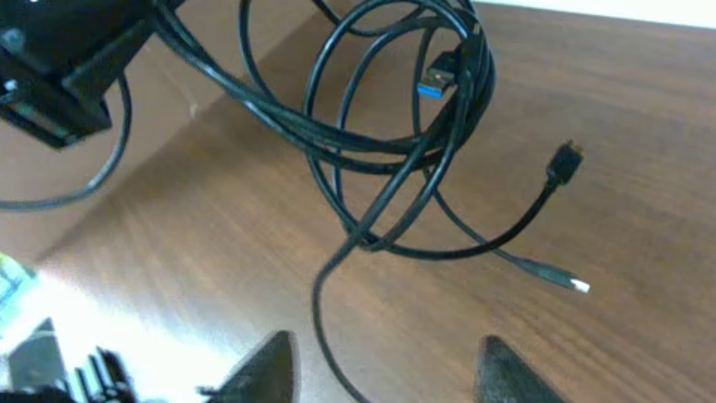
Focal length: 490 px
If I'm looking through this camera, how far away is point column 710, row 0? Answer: about 50.4 centimetres
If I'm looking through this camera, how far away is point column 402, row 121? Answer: about 67.4 centimetres
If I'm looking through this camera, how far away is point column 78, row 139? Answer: about 22.6 centimetres
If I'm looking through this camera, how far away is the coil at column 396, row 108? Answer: about 70.2 centimetres
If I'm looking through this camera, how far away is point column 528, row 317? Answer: about 42.2 centimetres
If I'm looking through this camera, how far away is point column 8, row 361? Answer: about 214.9 centimetres
